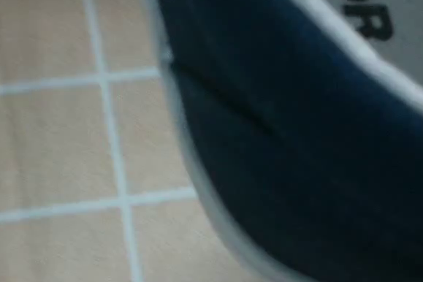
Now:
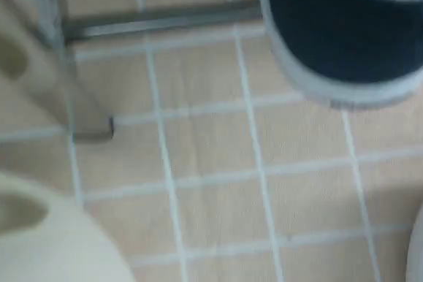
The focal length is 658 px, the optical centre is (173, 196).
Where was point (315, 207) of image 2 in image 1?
[208, 263]
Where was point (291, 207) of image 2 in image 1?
[172, 262]
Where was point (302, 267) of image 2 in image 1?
out of view
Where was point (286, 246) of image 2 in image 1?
out of view
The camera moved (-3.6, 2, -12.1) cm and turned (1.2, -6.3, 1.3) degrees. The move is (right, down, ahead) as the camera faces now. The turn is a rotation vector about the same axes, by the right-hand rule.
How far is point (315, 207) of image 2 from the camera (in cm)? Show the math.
Match in image 1: (208, 263)
Lens distortion: small
Corrected for the turn = (208, 263) rotated by (-1.2, 6.3, -1.3) degrees = (283, 276)
Shift in y = 276 - 207 = 69 px
Pixels from centre = 276 - 196 = 80 px
Depth = (focal length * move down - pixels from centre * move ahead) / shift = (658 * 2 - 80 * (-12.1)) / 69 = (1316 - (-968)) / 69 = 2284 / 69 = 33.1 cm
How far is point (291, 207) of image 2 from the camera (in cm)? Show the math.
Match in image 1: (172, 262)
Lens distortion: small
Corrected for the turn = (172, 262) rotated by (-1.2, 6.3, -1.3) degrees = (246, 276)
Shift in y = 276 - 207 = 69 px
Pixels from centre = 276 - 196 = 80 px
Depth = (focal length * move down - pixels from centre * move ahead) / shift = (658 * 2 - 80 * (-12.1)) / 69 = (1316 - (-968)) / 69 = 2284 / 69 = 33.1 cm
